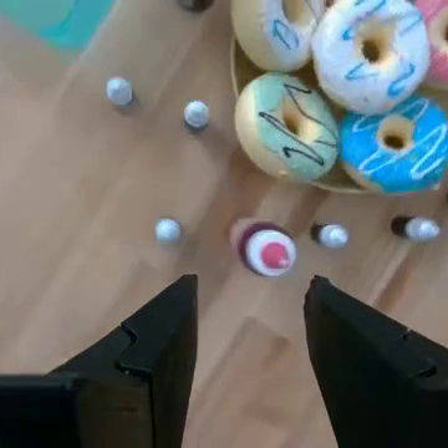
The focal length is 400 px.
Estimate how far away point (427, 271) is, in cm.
35.2
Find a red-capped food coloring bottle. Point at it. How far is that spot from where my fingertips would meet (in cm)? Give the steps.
Where the fingertips would meet: at (259, 297), depth: about 11.0 cm
Red-capped food coloring bottle: at (261, 242), depth: about 23.6 cm
Forward = object depth - fingertip depth = 23.6 - 11.0 = 12.6 cm
Right of the fingertips: about 1.3 cm
Down from the fingertips: about -1.0 cm
Distance = sqrt(forward^2 + right^2 + down^2) = sqrt(12.6^2 + 1.3^2 + (-1.0)^2) = 12.7 cm
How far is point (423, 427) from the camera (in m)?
0.06
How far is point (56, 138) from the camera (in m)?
0.31
